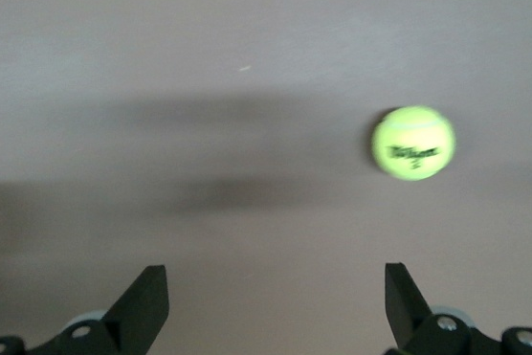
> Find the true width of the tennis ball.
roughly 7.2 cm
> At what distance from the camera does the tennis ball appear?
roughly 31.4 cm
